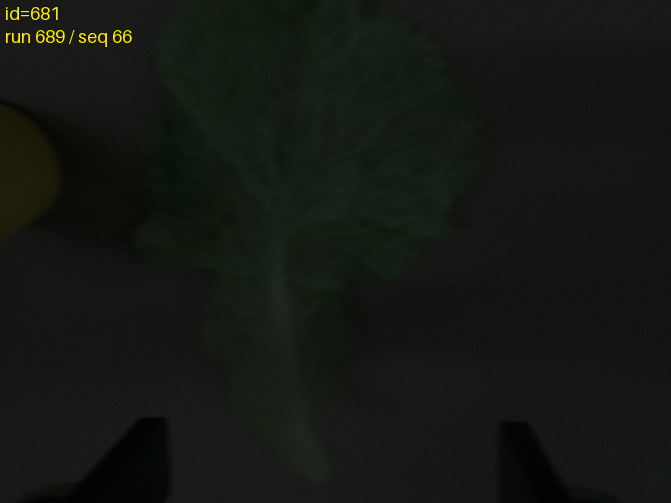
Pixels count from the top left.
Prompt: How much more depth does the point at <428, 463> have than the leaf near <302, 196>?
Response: 7.5 cm

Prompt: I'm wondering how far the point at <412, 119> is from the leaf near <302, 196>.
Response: 4.5 cm

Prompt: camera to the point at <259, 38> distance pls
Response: 17.5 cm

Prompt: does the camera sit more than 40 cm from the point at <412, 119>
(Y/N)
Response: N

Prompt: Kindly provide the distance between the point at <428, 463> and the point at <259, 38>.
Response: 19.9 cm

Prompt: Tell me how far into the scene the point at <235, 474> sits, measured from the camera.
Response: 27.6 cm

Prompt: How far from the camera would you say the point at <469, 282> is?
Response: 22.1 cm

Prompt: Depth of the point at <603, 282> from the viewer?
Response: 21.6 cm

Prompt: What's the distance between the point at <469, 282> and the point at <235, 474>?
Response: 14.8 cm

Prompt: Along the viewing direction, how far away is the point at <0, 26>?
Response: 19.5 cm

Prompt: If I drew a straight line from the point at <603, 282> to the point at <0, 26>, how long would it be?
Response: 23.7 cm

